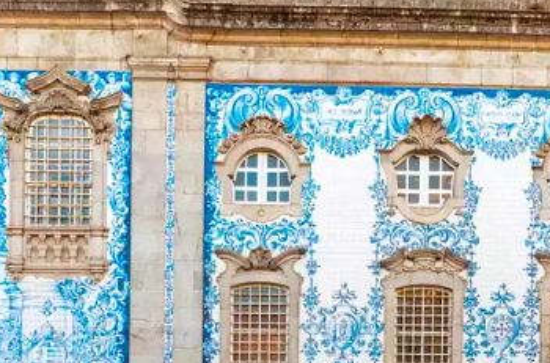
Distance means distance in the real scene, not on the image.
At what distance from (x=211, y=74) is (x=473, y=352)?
22.1 feet

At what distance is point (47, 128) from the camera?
1821 cm

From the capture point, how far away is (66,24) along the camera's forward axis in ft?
59.8

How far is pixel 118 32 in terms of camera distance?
18254mm

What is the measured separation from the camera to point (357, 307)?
58.9 ft

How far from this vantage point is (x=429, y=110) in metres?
18.3

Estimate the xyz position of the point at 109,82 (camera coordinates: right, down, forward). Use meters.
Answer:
(-2.89, -1.72, 18.24)

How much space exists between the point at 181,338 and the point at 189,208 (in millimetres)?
2268

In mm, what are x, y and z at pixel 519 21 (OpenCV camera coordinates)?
(4310, -2819, 18237)

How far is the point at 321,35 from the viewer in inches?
723

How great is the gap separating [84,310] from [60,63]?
4.32 meters

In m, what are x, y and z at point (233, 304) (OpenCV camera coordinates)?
(-0.73, 2.15, 17.97)

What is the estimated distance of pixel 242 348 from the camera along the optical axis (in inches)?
705

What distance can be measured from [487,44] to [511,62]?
0.53 meters

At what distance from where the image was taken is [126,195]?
18.0 meters

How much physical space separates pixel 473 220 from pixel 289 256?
10.9ft

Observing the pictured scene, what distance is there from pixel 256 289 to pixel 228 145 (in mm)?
2587

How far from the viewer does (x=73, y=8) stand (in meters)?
18.1
